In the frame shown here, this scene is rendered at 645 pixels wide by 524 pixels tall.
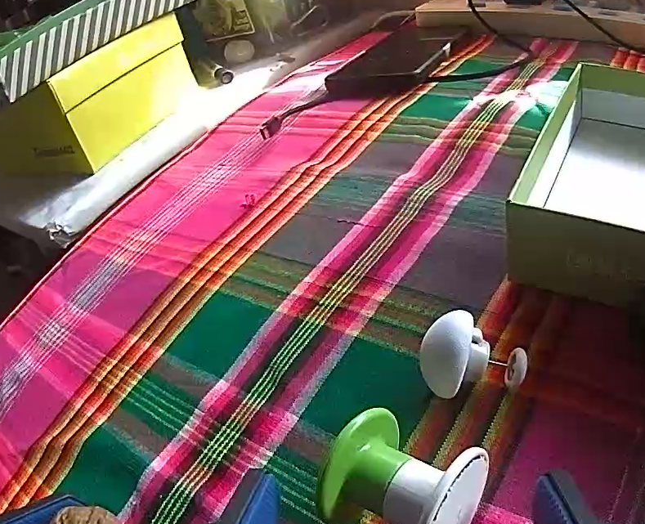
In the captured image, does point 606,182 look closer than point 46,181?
Yes

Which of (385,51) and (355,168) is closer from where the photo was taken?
(355,168)

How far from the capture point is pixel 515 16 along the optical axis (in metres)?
0.395

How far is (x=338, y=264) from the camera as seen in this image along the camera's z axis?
0.209m

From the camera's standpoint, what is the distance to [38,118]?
1.282 feet

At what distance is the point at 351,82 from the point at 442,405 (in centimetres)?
26.9

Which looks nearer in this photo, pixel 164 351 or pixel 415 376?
pixel 415 376

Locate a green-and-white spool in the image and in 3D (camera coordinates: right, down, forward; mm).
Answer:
[399, 485], at (16, 49, 103)

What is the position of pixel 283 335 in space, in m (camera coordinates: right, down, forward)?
(-0.015, 0.027, 0.186)

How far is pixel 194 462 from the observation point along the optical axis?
154 mm

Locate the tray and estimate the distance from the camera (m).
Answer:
[578, 262], 0.148 m

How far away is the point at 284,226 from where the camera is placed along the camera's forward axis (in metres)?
0.244

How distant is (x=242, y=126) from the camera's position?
363mm

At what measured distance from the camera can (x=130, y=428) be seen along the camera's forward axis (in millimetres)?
173

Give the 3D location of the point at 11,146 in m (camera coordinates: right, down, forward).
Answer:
(-0.342, -0.140, 0.468)

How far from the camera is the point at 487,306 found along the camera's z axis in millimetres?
168

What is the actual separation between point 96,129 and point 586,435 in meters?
0.421

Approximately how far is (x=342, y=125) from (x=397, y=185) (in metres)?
0.090

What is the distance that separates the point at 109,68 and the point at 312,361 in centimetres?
35.2
